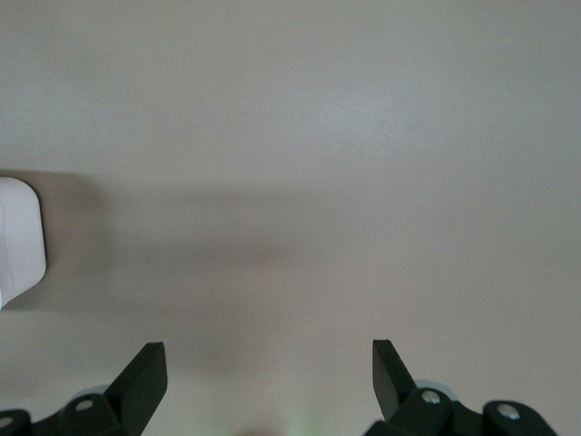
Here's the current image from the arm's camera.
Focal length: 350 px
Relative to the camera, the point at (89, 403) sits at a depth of 10.5 cm.
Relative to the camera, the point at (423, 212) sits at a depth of 59.0 cm.
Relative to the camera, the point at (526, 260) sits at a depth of 60.1 cm.
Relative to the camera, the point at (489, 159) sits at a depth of 56.9 cm.
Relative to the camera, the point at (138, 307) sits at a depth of 64.1 cm.
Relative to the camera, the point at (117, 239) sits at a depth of 61.6 cm.
